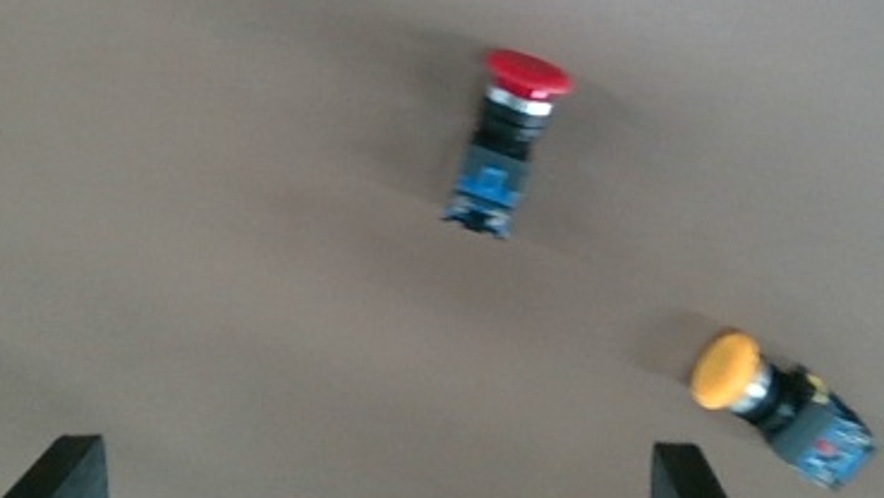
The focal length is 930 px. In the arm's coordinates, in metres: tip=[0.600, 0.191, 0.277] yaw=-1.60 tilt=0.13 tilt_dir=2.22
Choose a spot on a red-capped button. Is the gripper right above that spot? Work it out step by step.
Red-capped button: at (530, 77)
Where the gripper would land: (473, 156)
Offset right in the picture ≈ 0.025 m
Offset up in the picture ≈ 0.034 m
Picture right, in the arm's axes = (cos(yaw), sin(yaw)) = (cos(-1.60), sin(-1.60)) = (-0.029, -1.000)
Picture up, in the arm's axes = (-sin(yaw), cos(yaw)) = (1.000, -0.029)
Move = offset right * picture right + offset up * picture up = 0.025 * (-0.029, -1.000) + 0.034 * (1.000, -0.029) = (0.033, -0.026) m
Goal = tip + move = (0.600, 0.191) + (0.033, -0.026) = (0.633, 0.165) m
Length of the move = sqrt(0.033^2 + (-0.026)^2) = 0.042 m
Lined up (within 0.02 m)? 0.042 >= 0.02, so no
